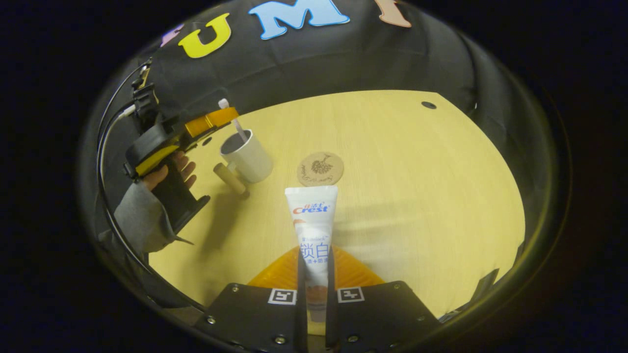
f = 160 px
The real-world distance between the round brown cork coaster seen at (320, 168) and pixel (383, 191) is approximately one hundred thirty-three millimetres.
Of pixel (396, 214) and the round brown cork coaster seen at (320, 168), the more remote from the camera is the round brown cork coaster seen at (320, 168).
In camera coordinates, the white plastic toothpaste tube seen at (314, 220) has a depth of one hundred twenty-five millimetres.
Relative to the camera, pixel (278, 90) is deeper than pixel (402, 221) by three hundred thirty-six millimetres.
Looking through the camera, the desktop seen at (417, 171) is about two hundred sixty-one millimetres away.
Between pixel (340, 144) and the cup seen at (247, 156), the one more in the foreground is the cup seen at (247, 156).
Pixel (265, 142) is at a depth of four hundred twenty-three millimetres.
